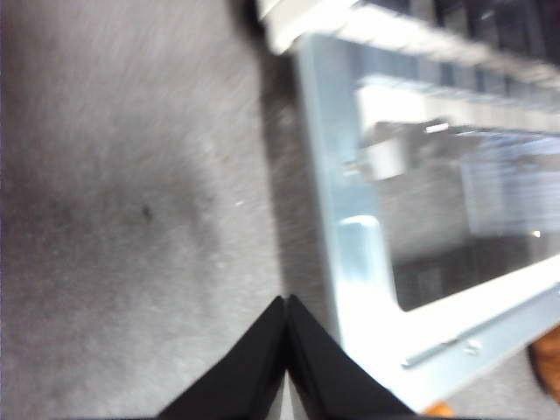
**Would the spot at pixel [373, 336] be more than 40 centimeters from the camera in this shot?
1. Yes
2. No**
2

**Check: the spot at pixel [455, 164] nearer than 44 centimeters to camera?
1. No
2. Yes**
2

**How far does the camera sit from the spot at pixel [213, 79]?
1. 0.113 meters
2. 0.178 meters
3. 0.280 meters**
2

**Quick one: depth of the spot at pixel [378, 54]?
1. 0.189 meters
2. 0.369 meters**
1

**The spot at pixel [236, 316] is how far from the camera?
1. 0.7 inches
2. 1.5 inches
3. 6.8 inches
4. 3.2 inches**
3

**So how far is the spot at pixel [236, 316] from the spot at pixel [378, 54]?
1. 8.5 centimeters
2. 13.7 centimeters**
2

